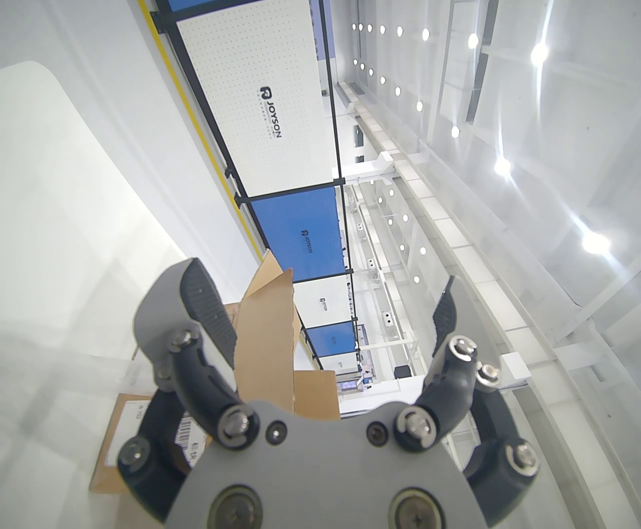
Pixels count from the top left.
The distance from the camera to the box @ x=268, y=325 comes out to 0.30 m.
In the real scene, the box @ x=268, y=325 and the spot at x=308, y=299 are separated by 3.45 m, point to point.
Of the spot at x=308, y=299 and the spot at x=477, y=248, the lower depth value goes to the spot at x=308, y=299.
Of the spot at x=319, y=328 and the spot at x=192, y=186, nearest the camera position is the spot at x=192, y=186.
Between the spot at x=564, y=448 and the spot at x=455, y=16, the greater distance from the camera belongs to the spot at x=455, y=16.
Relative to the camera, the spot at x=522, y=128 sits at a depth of 3.95 m.
